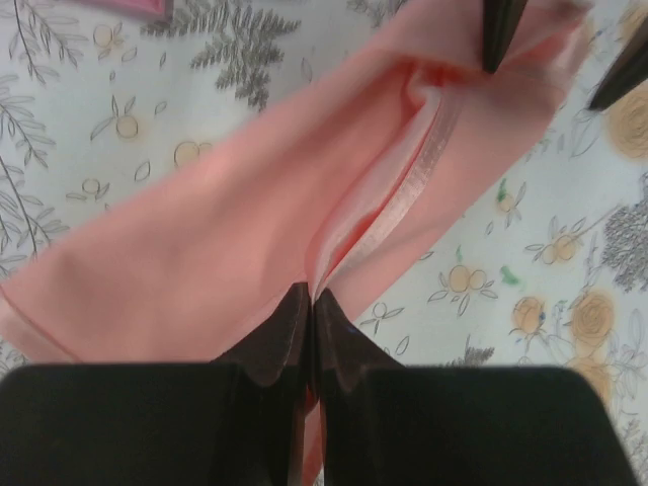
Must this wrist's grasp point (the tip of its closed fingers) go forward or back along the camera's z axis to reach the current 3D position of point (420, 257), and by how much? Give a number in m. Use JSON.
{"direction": "forward", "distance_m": 0.031}

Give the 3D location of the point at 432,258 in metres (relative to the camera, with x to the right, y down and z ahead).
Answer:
(0.054, 0.006, 0.183)

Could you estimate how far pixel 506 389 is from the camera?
3.3 cm

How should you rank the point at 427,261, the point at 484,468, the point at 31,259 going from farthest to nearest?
the point at 427,261
the point at 31,259
the point at 484,468

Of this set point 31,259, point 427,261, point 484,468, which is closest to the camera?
point 484,468

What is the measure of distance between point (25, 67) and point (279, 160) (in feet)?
0.32

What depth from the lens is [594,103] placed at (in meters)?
0.14

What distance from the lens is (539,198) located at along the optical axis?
193 mm

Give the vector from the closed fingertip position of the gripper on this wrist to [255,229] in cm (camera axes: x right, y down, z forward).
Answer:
(-2.3, -2.5, 0.9)

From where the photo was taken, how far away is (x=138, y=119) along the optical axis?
15.1 cm

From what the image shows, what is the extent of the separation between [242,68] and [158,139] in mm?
44

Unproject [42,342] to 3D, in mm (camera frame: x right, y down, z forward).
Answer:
(-101, 35, 145)

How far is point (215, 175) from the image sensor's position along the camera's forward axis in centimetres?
15.3

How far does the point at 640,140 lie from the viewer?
0.667ft

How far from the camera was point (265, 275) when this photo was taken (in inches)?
6.27

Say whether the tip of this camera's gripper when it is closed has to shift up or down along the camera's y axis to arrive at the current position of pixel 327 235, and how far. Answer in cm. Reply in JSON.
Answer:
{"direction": "up", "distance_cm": 2.2}

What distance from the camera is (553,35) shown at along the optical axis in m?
0.16

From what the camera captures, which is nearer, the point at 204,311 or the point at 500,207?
the point at 204,311

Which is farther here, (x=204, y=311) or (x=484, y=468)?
(x=204, y=311)

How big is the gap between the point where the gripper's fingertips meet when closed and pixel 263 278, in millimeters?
22

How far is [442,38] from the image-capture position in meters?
0.15

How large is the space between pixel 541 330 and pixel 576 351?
0.03 m

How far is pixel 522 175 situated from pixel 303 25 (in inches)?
4.82

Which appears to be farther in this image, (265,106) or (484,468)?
(265,106)

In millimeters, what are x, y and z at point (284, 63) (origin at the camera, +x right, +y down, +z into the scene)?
(-13, -75, 161)

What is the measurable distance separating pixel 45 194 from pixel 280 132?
9.1 centimetres

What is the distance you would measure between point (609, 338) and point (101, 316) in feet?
0.81
